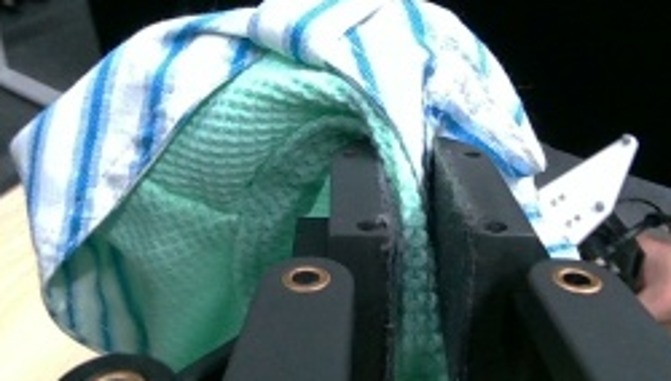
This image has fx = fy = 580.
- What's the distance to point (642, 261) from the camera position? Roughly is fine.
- I'd say 0.41 metres.
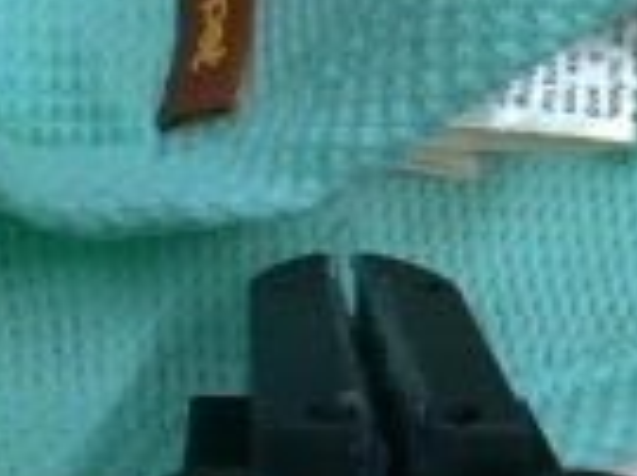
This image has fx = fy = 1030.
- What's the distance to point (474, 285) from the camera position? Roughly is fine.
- I'd say 0.11 metres.
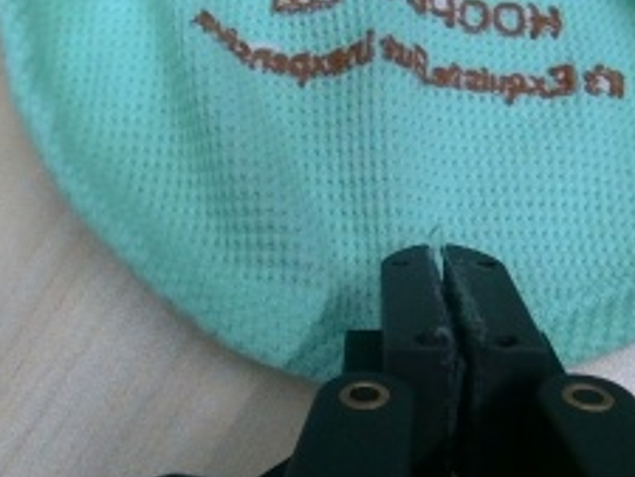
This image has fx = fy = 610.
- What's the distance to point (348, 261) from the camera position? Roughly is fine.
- I'd say 0.10 metres.
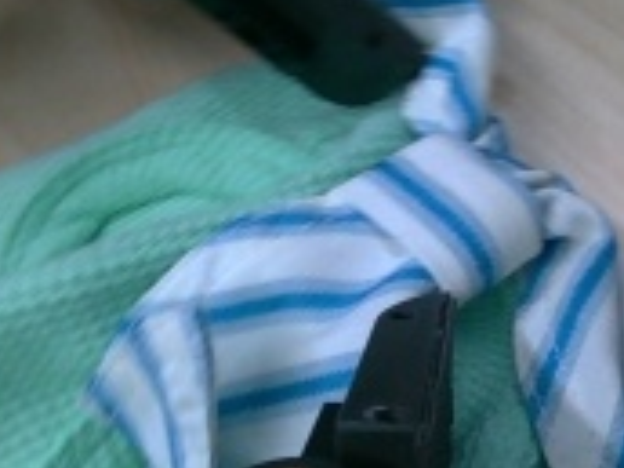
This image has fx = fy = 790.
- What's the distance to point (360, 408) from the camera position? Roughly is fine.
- I'd say 0.07 metres.
